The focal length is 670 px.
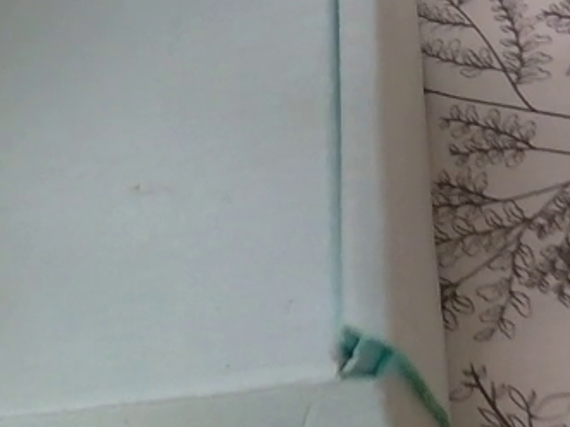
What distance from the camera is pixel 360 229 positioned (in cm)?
8.8

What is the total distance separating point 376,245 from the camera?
8.7 cm

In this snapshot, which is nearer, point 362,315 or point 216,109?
point 362,315

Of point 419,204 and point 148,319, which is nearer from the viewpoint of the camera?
point 148,319

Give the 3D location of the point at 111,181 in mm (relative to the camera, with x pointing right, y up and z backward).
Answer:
(-28, 5, -110)

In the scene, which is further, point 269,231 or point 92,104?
point 92,104

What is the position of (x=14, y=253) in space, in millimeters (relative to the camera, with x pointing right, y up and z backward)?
(-43, -7, -109)

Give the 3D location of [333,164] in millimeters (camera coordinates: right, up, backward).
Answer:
(7, 7, -95)

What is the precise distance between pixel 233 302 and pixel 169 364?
0.01 metres

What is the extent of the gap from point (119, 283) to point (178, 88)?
0.04 m

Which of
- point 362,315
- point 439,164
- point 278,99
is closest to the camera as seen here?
point 362,315

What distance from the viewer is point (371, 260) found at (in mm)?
86

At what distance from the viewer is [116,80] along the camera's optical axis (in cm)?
12.4

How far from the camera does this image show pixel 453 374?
107 millimetres

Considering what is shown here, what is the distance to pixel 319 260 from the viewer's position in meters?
0.09

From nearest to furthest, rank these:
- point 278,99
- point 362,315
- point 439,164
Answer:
point 362,315
point 278,99
point 439,164

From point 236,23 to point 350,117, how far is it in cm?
3.2

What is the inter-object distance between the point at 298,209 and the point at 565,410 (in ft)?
0.17

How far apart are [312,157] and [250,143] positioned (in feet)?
0.04

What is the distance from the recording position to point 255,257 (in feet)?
0.30

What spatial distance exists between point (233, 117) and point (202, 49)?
1.9 cm

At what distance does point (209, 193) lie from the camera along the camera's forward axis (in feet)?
0.33

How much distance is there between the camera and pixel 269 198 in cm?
9.6
